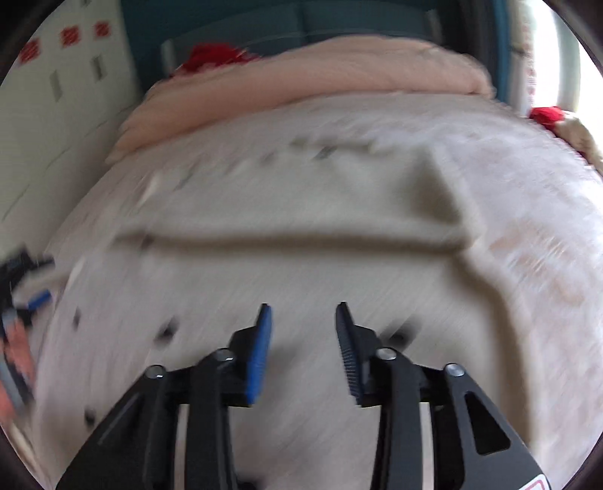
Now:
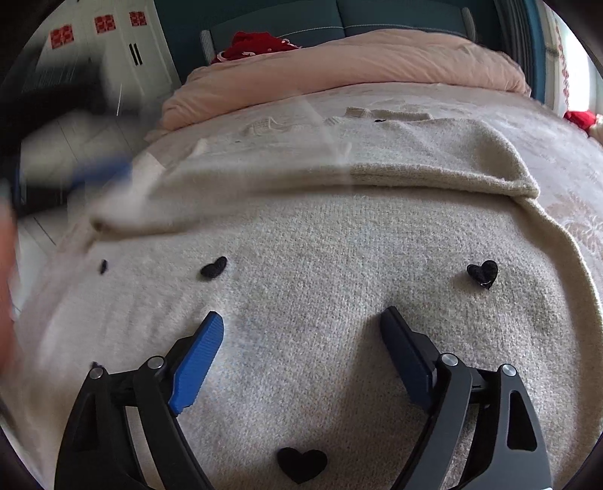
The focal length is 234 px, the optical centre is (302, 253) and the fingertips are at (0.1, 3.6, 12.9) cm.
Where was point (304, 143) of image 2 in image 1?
[245, 190]
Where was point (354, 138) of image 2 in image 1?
[293, 182]
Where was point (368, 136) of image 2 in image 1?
[307, 179]
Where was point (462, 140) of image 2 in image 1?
[402, 179]
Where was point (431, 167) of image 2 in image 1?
[360, 224]
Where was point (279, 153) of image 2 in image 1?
[221, 202]
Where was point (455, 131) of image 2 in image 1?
[395, 168]
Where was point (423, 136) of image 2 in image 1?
[362, 176]
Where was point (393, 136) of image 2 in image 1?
[332, 178]
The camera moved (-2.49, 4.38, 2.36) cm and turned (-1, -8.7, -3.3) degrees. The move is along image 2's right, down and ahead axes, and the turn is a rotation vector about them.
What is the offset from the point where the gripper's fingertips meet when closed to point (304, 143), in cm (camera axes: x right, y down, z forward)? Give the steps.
Same point in image 1: (245, 190)
Lens distortion: too large to triangulate
Depth ≈ 25.3 cm
Right of the camera ≈ 0.2 cm
Down from the camera ≈ -12.9 cm
Offset = (right, down, depth) - fingertips = (0.2, -12.9, 25.3) - (0.1, 3.6, 12.9) = (0.1, -16.5, 12.4) cm
Between the fingers? no
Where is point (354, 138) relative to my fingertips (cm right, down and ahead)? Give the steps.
Same point in image 1: (293, 182)
Lens distortion: too large to triangulate
Depth ≈ 23.8 cm
Right of the camera ≈ 5.9 cm
Down from the camera ≈ -13.1 cm
Offset = (right, down, depth) - fingertips = (5.9, -13.1, 23.8) - (0.1, 3.6, 12.9) = (5.8, -16.7, 10.9) cm
Between the fingers? no
